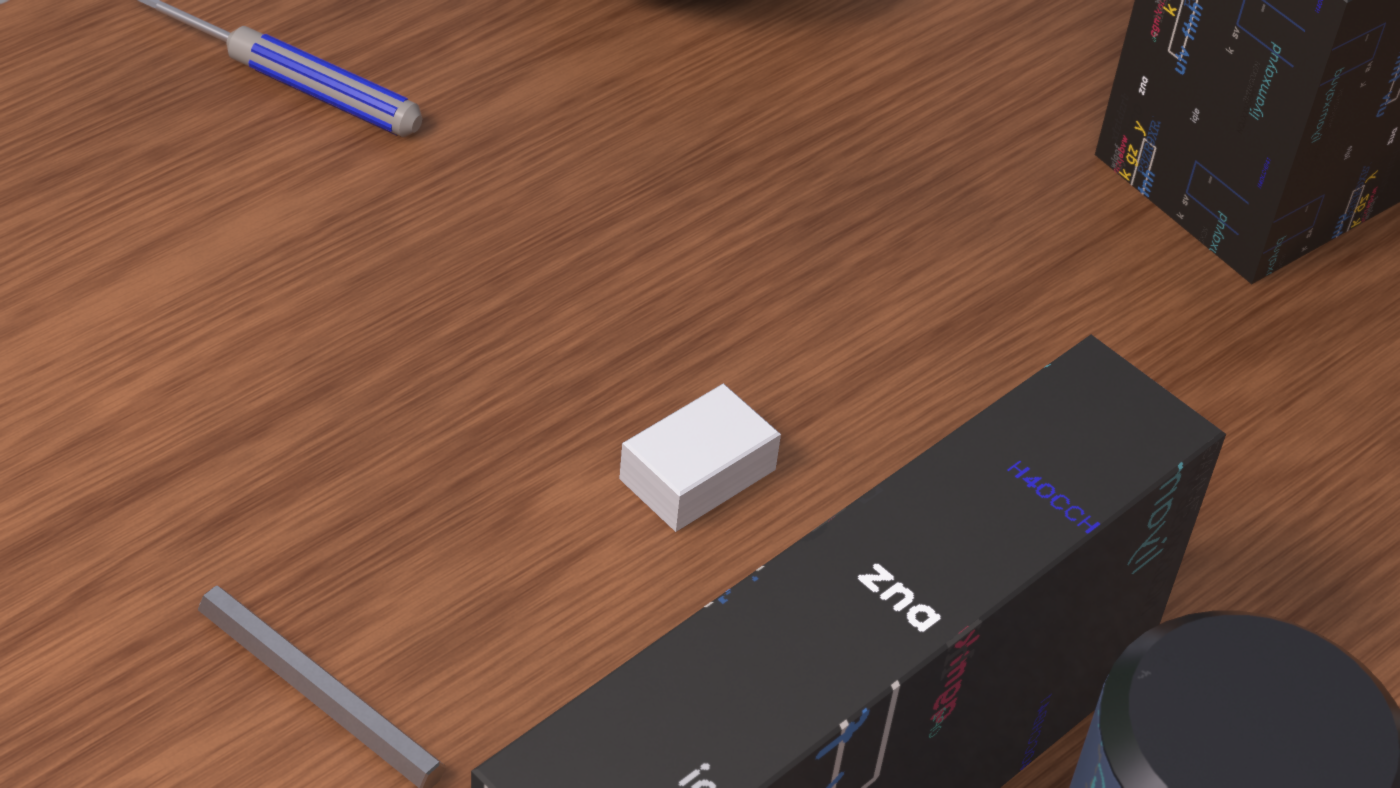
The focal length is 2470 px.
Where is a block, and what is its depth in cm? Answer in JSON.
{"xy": [699, 457], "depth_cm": 59.7}
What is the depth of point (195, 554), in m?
0.584
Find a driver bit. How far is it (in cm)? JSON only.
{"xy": [322, 688], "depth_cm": 55.2}
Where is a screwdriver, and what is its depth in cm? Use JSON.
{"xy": [309, 74], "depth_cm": 69.0}
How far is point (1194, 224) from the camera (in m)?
0.683
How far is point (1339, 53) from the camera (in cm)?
61.8
